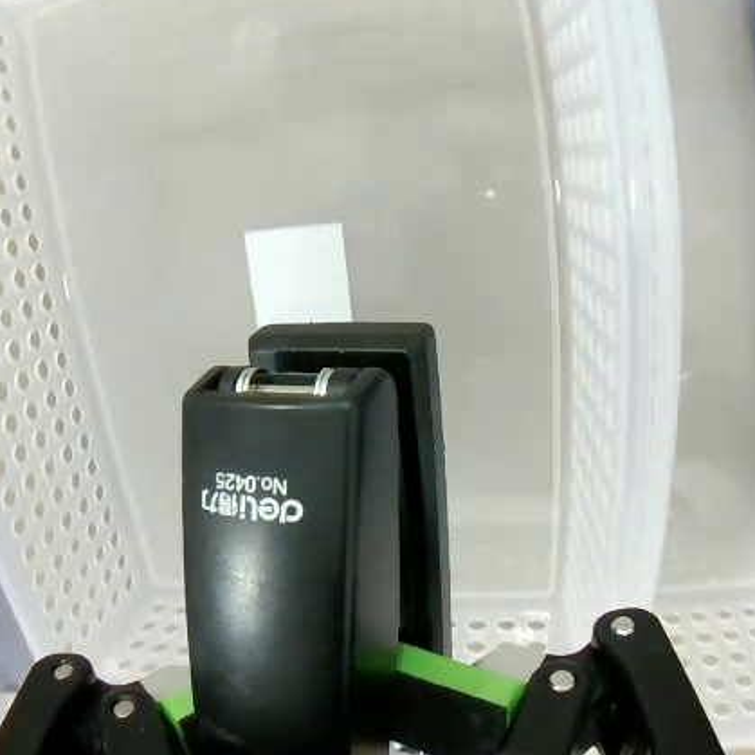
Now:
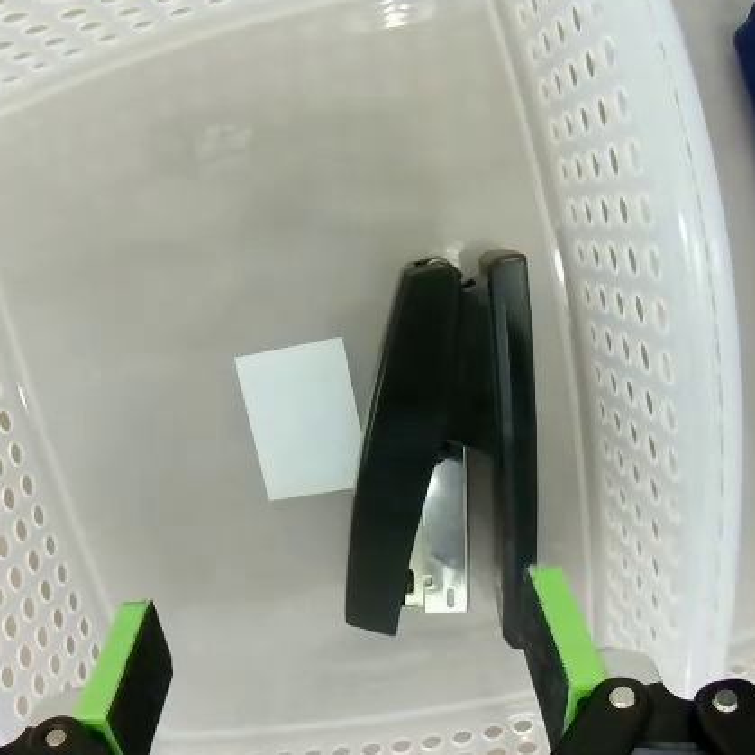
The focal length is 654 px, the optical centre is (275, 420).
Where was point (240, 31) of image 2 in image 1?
out of view
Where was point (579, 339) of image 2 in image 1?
[564, 253]
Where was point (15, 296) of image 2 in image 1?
[61, 163]
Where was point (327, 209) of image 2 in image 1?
[338, 107]
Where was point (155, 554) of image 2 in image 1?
[161, 404]
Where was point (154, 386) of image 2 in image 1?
[172, 251]
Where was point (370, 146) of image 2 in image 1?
[382, 53]
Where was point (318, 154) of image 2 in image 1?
[334, 56]
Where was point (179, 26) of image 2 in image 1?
out of view
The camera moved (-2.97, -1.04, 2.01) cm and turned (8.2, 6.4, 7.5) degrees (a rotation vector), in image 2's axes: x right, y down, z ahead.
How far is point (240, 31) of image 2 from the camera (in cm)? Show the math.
In image 1: out of view, so can't triangulate
Depth by eye ≈ 17.6 cm
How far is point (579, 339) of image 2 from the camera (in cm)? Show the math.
In image 1: (564, 253)
Lens distortion: too large to triangulate
Depth by eye ≈ 18.8 cm
